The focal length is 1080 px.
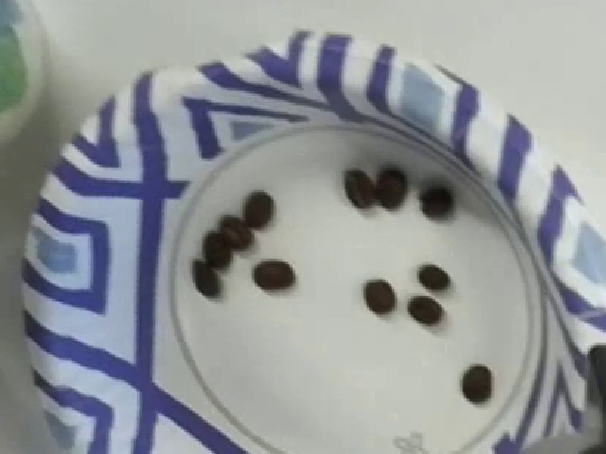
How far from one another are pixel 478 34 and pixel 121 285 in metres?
0.11

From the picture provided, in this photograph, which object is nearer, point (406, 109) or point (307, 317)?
point (406, 109)

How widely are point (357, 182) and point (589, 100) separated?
0.200ft

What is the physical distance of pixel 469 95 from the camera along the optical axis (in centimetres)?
22.9

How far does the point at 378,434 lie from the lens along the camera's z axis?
29.3cm

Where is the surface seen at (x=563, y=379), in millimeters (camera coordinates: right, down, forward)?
(60, 35, 241)

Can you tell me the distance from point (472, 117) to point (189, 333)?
0.377 feet

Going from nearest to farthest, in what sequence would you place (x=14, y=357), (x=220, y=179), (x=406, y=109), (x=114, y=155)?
1. (x=406, y=109)
2. (x=114, y=155)
3. (x=220, y=179)
4. (x=14, y=357)

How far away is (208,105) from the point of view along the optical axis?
255 millimetres

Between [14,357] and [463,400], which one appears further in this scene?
[14,357]

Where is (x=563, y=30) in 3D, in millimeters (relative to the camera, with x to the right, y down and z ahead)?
(61, -46, 251)

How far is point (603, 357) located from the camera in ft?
0.51

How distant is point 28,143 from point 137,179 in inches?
2.06

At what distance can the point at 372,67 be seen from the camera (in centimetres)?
23.3

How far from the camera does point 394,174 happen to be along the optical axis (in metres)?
0.27

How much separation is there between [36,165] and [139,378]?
0.07 meters

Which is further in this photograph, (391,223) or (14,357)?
(14,357)

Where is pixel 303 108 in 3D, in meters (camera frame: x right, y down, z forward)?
(0.001, -0.027, 0.258)

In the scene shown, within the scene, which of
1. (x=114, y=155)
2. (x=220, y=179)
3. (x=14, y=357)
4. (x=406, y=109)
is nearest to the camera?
(x=406, y=109)

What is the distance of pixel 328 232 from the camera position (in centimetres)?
28.4

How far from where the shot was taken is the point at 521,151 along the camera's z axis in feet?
0.74

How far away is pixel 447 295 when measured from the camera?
0.28 meters

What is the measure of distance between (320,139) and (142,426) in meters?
0.09
